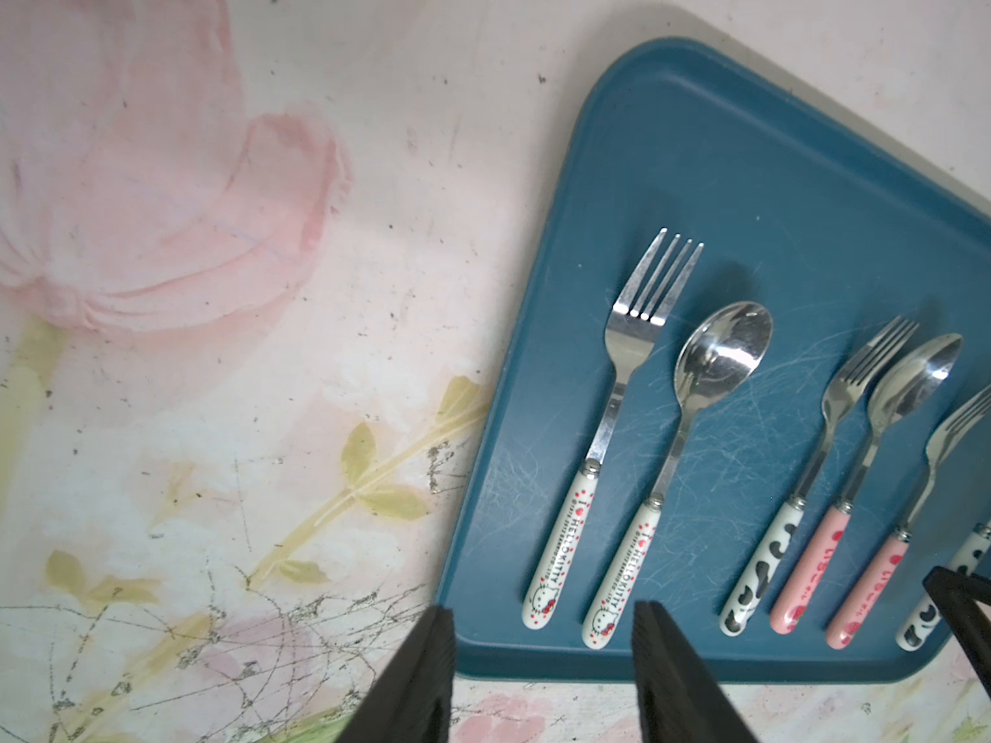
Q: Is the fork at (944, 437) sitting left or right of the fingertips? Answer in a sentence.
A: To center on the fork at (944, 437), the arm must translate right.
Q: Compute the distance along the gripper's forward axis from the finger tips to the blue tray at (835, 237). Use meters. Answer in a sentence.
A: The approach-axis offset between the TCP and the blue tray at (835, 237) is 0.14 meters.
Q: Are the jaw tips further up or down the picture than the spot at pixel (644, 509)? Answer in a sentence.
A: In the picture, the jaw tips appear further down.
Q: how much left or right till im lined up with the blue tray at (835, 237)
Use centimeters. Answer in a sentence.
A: The lateral offset of the blue tray at (835, 237) from the gripper fingertips is 13 centimeters to the right.
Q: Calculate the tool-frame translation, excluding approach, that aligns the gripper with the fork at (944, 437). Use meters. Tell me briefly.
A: Go 0.23 meters to the right and 0.05 meters down.
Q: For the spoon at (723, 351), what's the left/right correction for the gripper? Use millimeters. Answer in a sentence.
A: The TCP must translate sideways to align with the spoon at (723, 351), by 72 millimeters to the right.
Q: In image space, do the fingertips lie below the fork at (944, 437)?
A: Yes.
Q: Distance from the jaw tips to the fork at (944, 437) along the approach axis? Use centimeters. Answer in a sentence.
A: The axial distance from the jaws to the fork at (944, 437) is 15 centimeters.
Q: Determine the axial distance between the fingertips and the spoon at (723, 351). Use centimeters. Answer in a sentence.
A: The axial distance from the jaws to the spoon at (723, 351) is 10 centimeters.
